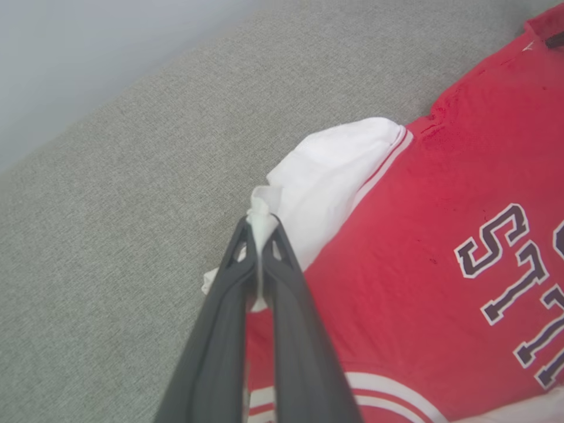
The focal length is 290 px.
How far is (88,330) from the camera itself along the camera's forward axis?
0.185 m

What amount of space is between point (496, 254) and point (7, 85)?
53.7 cm

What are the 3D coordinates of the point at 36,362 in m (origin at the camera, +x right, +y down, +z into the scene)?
(-0.161, 0.100, 0.179)

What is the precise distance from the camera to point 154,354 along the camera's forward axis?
18.0 centimetres

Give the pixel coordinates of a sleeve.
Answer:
(325,170)

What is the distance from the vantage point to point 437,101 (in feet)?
0.794

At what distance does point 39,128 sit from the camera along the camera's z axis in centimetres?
38.9

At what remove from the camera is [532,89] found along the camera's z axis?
0.244 meters

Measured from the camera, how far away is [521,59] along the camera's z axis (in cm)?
25.9

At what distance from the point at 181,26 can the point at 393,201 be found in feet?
1.377

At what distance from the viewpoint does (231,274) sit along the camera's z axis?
0.250 ft

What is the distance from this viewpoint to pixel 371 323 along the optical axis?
186 millimetres

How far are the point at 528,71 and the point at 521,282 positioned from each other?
19.3cm

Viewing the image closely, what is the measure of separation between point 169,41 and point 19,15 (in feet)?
0.626

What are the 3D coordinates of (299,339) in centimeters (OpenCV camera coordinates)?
(0.4, 2.7, 6.1)

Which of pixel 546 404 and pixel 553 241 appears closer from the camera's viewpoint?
pixel 546 404

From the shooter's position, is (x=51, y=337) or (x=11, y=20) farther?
(x=11, y=20)

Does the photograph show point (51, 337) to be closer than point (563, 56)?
Yes
